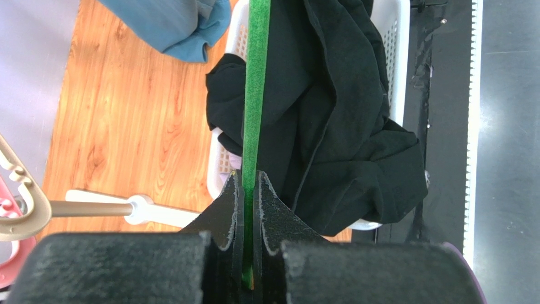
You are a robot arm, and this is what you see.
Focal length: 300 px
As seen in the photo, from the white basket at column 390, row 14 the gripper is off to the left.
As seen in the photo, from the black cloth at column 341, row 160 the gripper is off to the left.
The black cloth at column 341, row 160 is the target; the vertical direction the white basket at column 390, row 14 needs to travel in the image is down.
